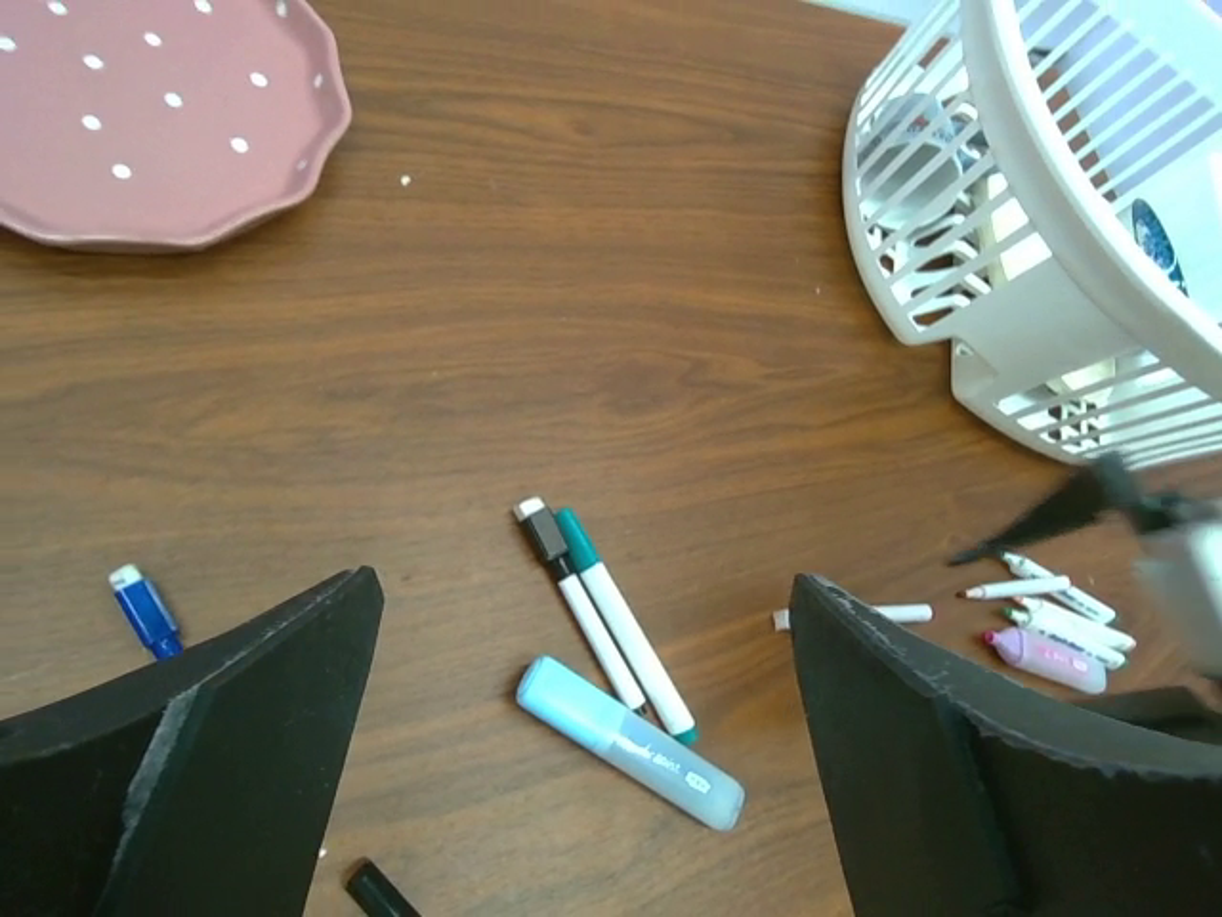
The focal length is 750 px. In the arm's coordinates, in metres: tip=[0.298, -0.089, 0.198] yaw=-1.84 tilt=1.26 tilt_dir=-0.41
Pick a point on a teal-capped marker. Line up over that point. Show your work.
Teal-capped marker: pixel (673, 711)
Going straight down, the gripper lands at: (416, 682)
Offset right in the picture: about 0.115 m
Offset up in the picture: about -0.008 m
Picture right, in the arm's axes = (cos(yaw), sin(yaw)) = (cos(-1.84), sin(-1.84)) = (-0.266, -0.964)
Picture up, in the arm's axes = (-sin(yaw), cos(yaw)) = (0.964, -0.266)
Move = offset right * picture right + offset up * picture up = 0.115 * (-0.266, -0.964) + (-0.008) * (0.964, -0.266) = (-0.038, -0.109) m
Target = tip + move = (0.298, -0.089) + (-0.038, -0.109) = (0.260, -0.198) m
Length of the move = sqrt((-0.038)^2 + (-0.109)^2) = 0.115 m
Lined up already (within 0.02 m)? 0.115 >= 0.02, so no
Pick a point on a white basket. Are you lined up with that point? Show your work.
White basket: pixel (1024, 81)
Going straight down, the gripper lands at: (416, 682)
Offset right in the picture: about 0.238 m
Offset up in the picture: about 0.281 m
Picture right, in the arm's axes = (cos(yaw), sin(yaw)) = (cos(-1.84), sin(-1.84)) = (-0.266, -0.964)
Picture up, in the arm's axes = (-sin(yaw), cos(yaw)) = (0.964, -0.266)
Move = offset right * picture right + offset up * picture up = 0.238 * (-0.266, -0.964) + 0.281 * (0.964, -0.266) = (0.208, -0.304) m
Target = tip + move = (0.298, -0.089) + (0.208, -0.304) = (0.506, -0.393) m
Length of the move = sqrt(0.208^2 + (-0.304)^2) = 0.368 m
Lined up (within 0.02 m)? 0.368 >= 0.02, so no
